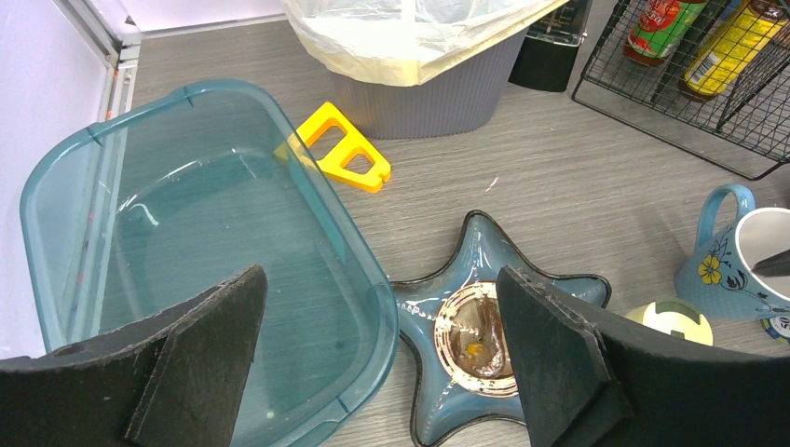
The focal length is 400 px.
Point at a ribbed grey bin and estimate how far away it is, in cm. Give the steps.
Pixel: (440, 107)
Edges: (344, 114), (507, 78)
Span in the image = sqrt((507 - 344)**2 + (114 - 78)**2) = 167 px
Actual span ~ 18.7 cm
Depth = focal length * actual span / span in the image = 400 * 18.7 / 167 = 44.8 cm
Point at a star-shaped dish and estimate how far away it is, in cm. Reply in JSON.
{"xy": [448, 309], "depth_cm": 38.5}
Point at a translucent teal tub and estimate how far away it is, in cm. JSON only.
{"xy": [166, 202], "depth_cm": 45.6}
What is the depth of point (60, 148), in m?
0.385
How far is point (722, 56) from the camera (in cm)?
41.0
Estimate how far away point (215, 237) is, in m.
0.437
